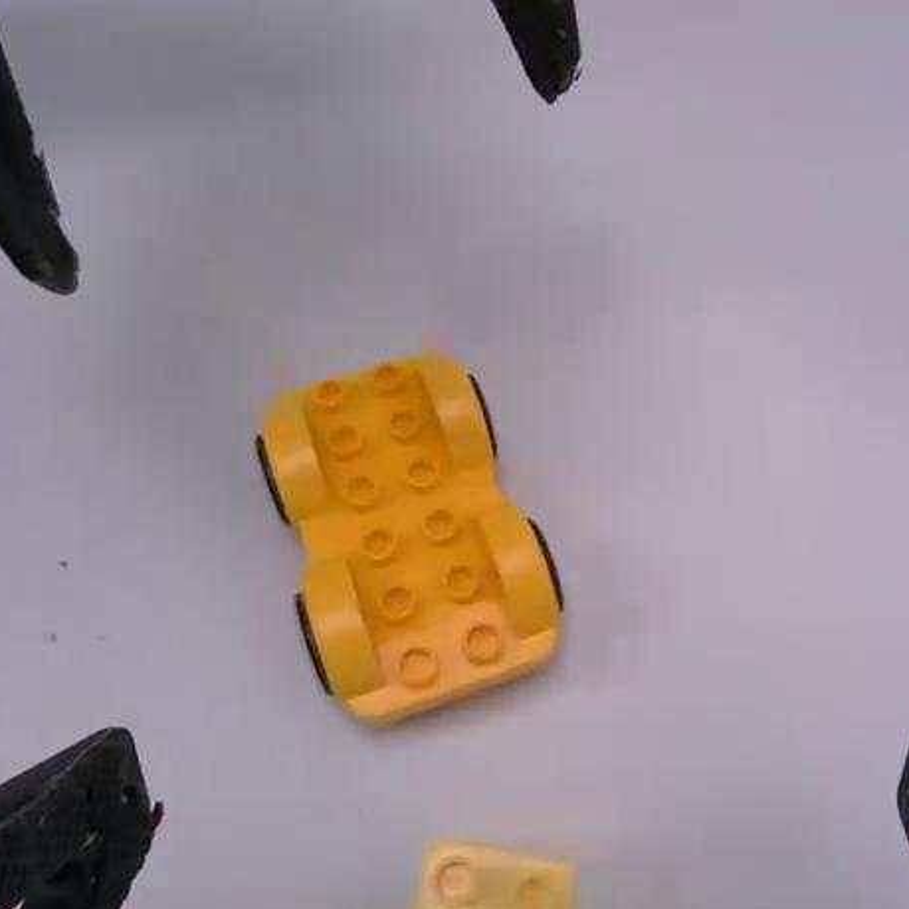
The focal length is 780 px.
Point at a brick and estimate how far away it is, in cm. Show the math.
Location: (494, 902)
Edges: (416, 896), (577, 896)
Span in pixels = 577 - 416 = 161 px
Actual span ≈ 3.2 cm
Distance = focal length * actual span / span in pixels = 780 * 3.2 / 161 = 15.5 cm
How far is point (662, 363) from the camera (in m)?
0.247
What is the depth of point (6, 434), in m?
0.230
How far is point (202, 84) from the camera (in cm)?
31.2
